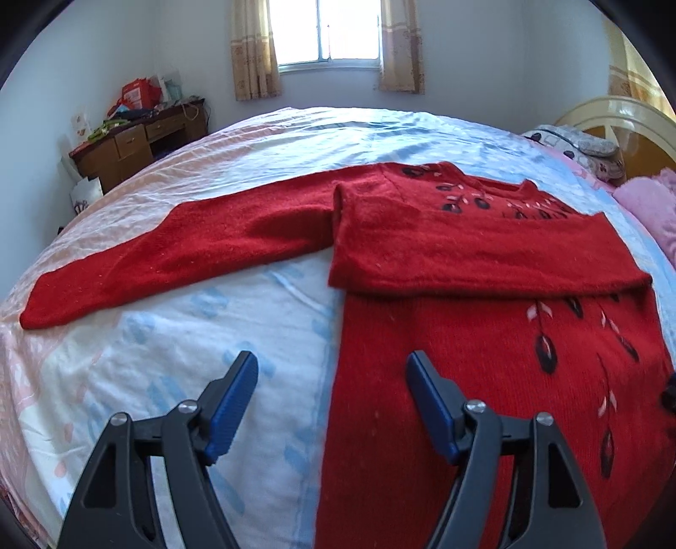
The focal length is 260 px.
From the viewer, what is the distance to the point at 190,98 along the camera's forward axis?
4.884 ft

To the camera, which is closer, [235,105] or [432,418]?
[432,418]

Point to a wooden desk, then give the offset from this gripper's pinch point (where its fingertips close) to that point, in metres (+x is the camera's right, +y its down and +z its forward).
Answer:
[140,143], offset (-1.206, -0.955, 0.983)

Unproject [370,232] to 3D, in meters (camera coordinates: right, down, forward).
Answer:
(0.026, -0.036, 0.165)

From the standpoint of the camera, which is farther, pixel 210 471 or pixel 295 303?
pixel 295 303

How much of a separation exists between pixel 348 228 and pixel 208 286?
0.102m

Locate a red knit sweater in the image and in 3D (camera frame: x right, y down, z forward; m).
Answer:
[485,359], at (0.079, 0.036, 0.112)

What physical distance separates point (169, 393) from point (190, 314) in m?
0.054

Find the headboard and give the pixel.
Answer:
[612, 113]

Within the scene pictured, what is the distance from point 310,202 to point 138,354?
0.192m

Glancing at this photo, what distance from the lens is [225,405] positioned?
0.075 meters

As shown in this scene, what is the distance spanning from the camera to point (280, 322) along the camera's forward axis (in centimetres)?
14.2

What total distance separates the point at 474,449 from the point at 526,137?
1.572 meters

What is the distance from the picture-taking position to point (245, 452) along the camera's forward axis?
0.310 ft

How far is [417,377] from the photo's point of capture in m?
0.096

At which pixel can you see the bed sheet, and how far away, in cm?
(211, 346), 13.0 cm

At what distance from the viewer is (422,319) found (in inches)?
5.19

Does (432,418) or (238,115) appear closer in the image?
(432,418)

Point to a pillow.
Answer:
(582, 148)

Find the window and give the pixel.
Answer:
[330, 33]

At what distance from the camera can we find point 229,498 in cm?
7.9

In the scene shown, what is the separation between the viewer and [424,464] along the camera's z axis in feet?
0.267

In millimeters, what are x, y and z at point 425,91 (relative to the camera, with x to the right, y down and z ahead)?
(712, -1474, 1424)
